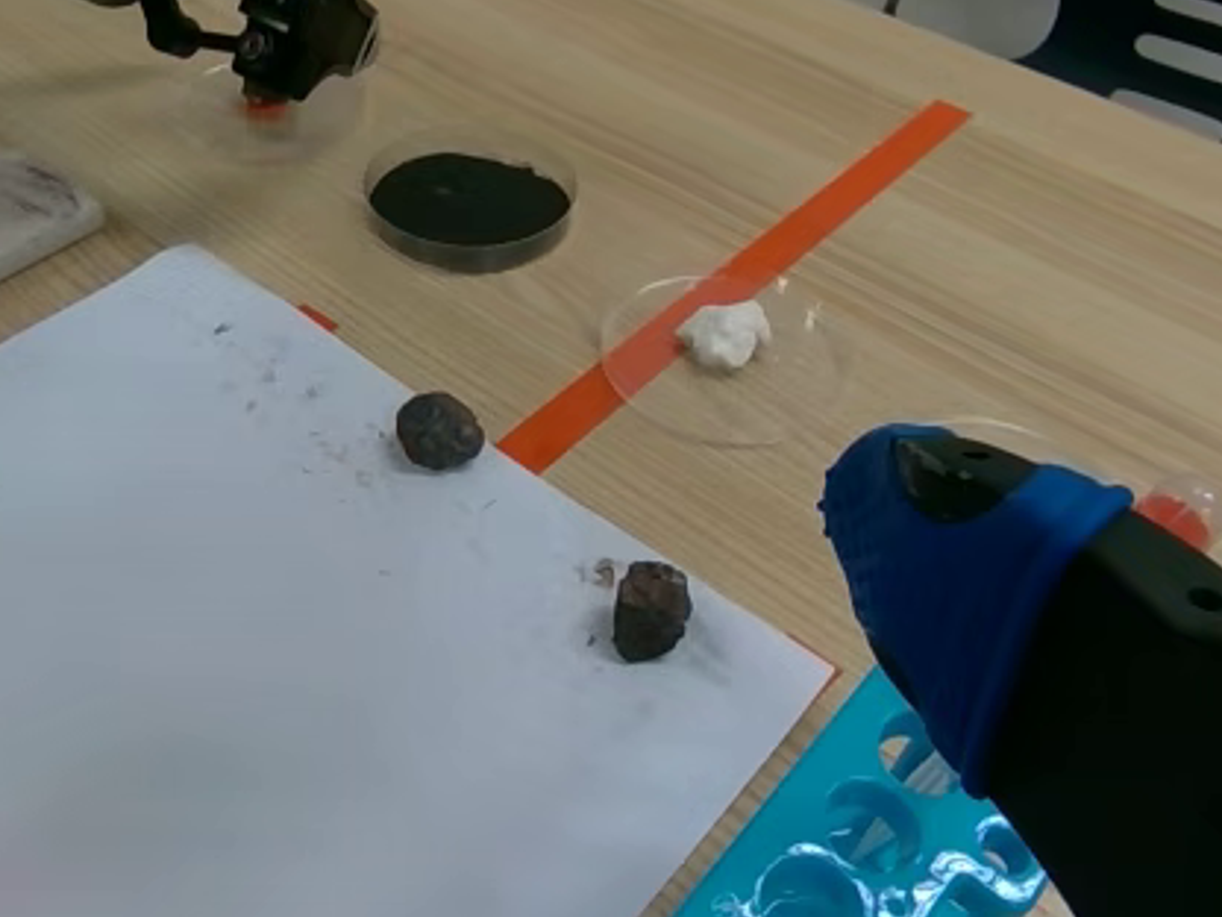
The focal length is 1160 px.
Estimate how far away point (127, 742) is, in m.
0.317
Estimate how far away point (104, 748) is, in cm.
31.5
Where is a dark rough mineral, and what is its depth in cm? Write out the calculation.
Position in the image: (650, 601)
Opposite edges: (653, 562), (653, 656)
Size in pixels = 656 − 562 = 94 px
True size ≈ 2.7 cm
Depth = focal length × true size ÷ size in pixels = 1160 × 2.7 ÷ 94 = 33.3 cm
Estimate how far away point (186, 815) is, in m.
0.303
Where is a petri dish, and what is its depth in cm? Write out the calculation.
Position in the image: (762, 404)
Opposite edges: (603, 361), (841, 361)
Size in pixels = 841 − 603 = 238 px
True size ≈ 9.1 cm
Depth = focal length × true size ÷ size in pixels = 1160 × 9.1 ÷ 238 = 44.4 cm
